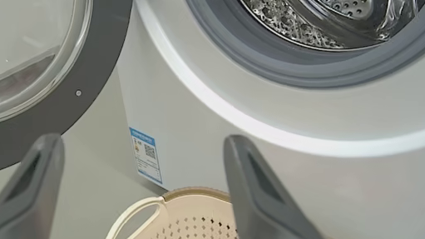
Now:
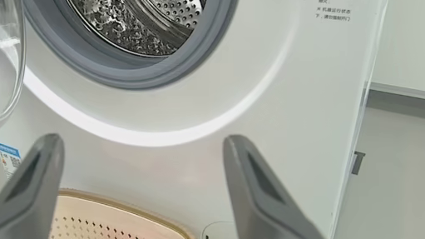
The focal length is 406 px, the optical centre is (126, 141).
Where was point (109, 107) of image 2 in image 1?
[271, 105]
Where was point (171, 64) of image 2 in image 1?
[366, 63]
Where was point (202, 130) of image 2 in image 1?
[392, 145]
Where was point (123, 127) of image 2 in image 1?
[285, 130]
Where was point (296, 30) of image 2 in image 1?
out of view
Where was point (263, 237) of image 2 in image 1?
on the gripper
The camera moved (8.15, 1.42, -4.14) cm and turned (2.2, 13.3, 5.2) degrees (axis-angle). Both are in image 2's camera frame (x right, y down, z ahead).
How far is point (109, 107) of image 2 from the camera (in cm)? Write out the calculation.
In image 1: (271, 105)
Lens distortion: small
Corrected for the turn = (271, 105) rotated by (-2.2, -13.3, -5.2) degrees = (168, 114)
Disparity in x = 168 - 109 = 59 px
Pixels from centre = 168 - 126 = 42 px
Depth = (focal length · move right - pixels from centre · move ahead) / disparity = (406 · 8.15 - 42 · (-4.14)) / 59 = (3308.9 - (-173.88)) / 59 = 3482.78 / 59 = 59.0 cm
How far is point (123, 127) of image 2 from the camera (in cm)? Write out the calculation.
In image 1: (285, 130)
Lens distortion: small
Corrected for the turn = (285, 130) rotated by (-2.2, -13.3, -5.2) degrees = (183, 136)
Disparity in x = 183 - 123 = 60 px
Pixels from centre = 183 - 126 = 57 px
Depth = (focal length · move right - pixels from centre · move ahead) / disparity = (406 · 8.15 - 57 · (-4.14)) / 60 = (3308.9 - (-235.98)) / 60 = 3544.88 / 60 = 59.1 cm
